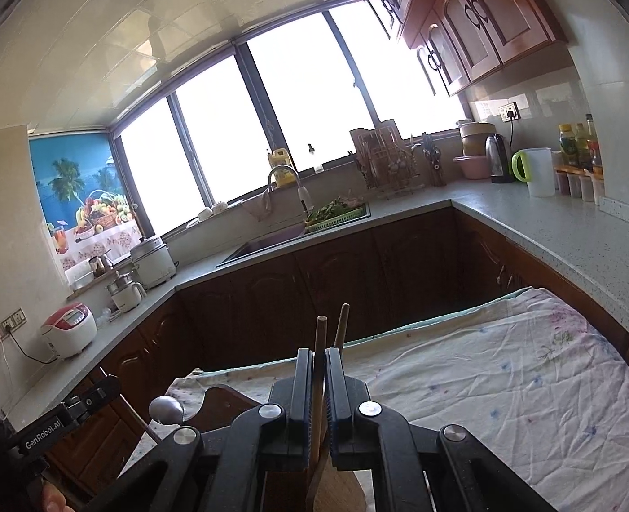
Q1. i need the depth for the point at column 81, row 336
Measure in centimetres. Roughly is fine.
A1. 87 centimetres

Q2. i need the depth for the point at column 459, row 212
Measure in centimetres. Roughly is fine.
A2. 94 centimetres

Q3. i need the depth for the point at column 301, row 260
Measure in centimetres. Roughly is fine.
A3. 121 centimetres

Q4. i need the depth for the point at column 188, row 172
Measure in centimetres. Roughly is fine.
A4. 192 centimetres

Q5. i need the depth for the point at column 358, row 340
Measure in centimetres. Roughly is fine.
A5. 44 centimetres

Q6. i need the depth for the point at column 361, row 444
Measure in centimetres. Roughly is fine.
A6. 6 centimetres

